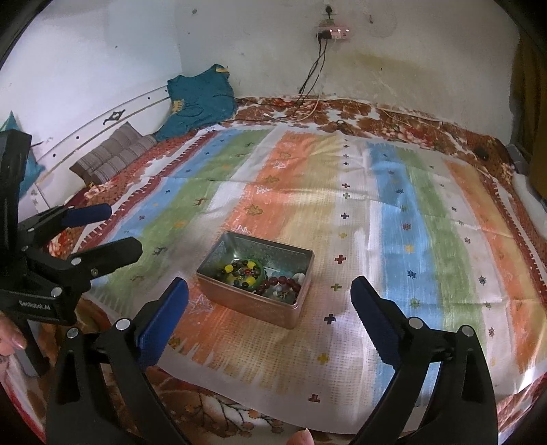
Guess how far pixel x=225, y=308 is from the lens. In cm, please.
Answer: Around 28.8 centimetres
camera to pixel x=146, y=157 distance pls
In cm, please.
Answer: Around 72.8 centimetres
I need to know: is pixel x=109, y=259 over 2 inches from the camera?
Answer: Yes
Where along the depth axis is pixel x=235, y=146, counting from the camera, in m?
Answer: Around 0.696 metres
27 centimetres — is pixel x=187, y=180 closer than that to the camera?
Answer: No
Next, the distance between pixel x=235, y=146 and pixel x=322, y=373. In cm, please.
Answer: Around 69.7 centimetres
